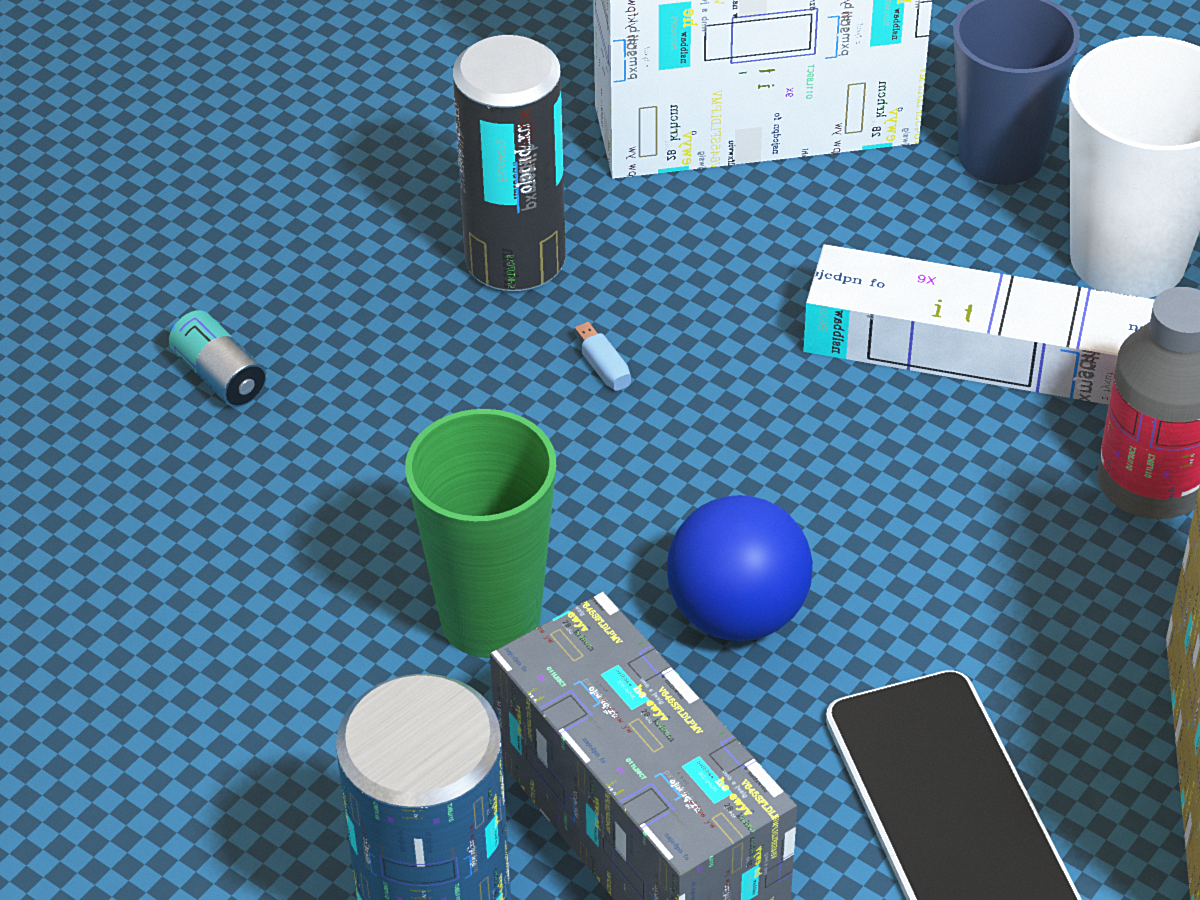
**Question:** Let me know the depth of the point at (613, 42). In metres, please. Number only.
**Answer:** 1.46

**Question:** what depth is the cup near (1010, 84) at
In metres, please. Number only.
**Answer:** 1.47

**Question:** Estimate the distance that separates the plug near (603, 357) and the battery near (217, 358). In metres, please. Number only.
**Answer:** 0.19

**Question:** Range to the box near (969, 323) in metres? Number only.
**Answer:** 1.41

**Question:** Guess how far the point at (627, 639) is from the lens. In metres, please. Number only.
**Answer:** 1.22

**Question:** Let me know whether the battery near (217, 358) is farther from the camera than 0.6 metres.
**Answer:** Yes

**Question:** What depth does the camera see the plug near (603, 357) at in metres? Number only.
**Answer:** 1.43

